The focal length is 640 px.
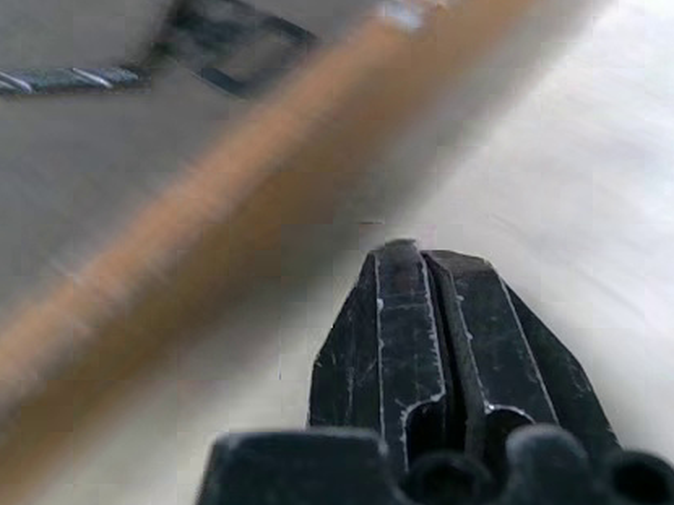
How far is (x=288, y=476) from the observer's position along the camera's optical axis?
5.3cm

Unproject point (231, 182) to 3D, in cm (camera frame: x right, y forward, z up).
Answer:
(-1.7, 10.8, 1.2)

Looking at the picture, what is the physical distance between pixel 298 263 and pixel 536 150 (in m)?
0.054

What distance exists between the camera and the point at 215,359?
11.7 cm

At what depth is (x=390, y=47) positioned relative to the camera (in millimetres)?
124

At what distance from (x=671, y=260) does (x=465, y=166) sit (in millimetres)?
43

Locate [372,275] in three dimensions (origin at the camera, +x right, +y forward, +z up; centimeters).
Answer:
(0.5, 9.3, -0.3)

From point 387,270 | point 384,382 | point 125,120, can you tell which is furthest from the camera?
point 125,120

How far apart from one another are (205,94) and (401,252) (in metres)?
0.049

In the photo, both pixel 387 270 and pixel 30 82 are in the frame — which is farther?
pixel 30 82

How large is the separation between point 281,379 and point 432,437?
5.2cm

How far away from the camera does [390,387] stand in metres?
0.066

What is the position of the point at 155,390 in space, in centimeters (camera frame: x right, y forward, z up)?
(-3.2, 11.5, -2.4)

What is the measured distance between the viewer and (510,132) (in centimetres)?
13.3

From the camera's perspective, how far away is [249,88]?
0.388ft

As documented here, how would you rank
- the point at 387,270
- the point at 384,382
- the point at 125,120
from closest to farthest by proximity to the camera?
1. the point at 384,382
2. the point at 387,270
3. the point at 125,120

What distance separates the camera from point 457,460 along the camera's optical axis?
0.059 metres

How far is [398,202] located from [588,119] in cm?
4.4

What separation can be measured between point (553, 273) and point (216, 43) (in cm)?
7.8

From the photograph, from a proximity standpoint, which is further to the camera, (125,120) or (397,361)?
(125,120)

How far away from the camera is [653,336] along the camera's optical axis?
10.3 centimetres

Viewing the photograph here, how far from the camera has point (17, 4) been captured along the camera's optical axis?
0.502ft
